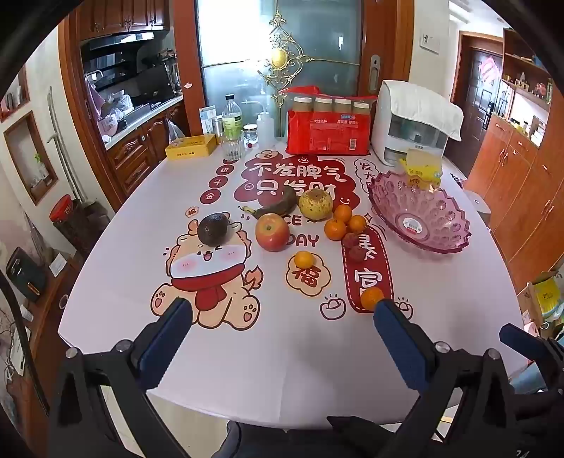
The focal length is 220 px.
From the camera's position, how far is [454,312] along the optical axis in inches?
12.11

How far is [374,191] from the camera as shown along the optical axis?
1.509 ft

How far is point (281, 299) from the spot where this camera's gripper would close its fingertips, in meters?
0.233

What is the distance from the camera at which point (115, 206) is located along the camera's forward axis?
1.154m

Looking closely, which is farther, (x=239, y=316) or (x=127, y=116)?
(x=127, y=116)

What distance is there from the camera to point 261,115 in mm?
655

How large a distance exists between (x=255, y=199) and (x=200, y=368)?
0.397m

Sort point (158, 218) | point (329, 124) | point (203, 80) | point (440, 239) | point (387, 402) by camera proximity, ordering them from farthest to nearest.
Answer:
point (203, 80), point (329, 124), point (158, 218), point (440, 239), point (387, 402)

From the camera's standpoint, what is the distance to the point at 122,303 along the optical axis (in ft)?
1.103

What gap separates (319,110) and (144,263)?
64.0cm

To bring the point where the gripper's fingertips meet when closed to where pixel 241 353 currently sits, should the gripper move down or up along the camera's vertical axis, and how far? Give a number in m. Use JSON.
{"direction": "down", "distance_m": 0.139}

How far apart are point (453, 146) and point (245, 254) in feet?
11.312

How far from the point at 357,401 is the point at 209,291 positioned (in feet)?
1.003

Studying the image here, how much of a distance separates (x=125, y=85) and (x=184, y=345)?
8.211 ft

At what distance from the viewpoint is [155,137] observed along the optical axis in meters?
1.512

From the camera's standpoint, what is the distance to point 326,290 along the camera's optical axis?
1.192ft

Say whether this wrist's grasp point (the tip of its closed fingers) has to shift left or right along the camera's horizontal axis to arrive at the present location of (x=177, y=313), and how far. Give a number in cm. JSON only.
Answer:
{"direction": "left", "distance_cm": 5.0}

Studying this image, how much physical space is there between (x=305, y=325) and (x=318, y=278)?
91 millimetres

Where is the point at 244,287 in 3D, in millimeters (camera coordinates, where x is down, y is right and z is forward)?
(84, -63, 370)

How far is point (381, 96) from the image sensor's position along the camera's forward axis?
0.545 metres

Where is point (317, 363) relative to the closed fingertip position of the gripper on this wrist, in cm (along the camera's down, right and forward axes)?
(15.0, 5.5, 15.0)

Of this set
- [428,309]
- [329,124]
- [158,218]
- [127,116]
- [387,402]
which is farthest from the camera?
[127,116]

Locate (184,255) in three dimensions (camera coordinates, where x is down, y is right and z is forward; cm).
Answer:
(3.3, -19.8, 41.8)

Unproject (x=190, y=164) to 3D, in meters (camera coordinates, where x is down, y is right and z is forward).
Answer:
(-0.261, -0.314, 0.678)

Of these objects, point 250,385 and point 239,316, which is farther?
point 239,316

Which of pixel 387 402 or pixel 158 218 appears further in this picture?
pixel 158 218

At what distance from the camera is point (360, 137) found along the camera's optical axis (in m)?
0.638
